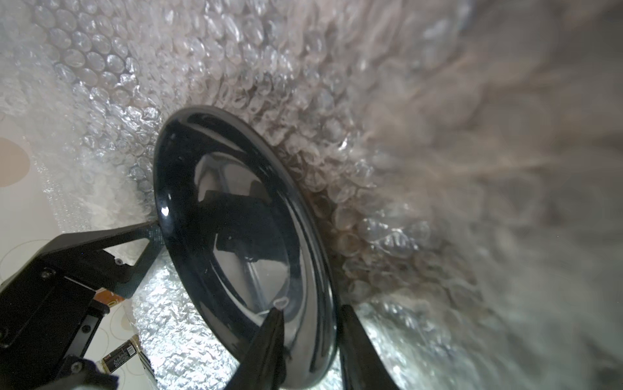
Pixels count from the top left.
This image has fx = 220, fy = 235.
Question: the bubble wrap sheet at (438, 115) less than 0.05 m from the end effector fingertips
Answer: Nope

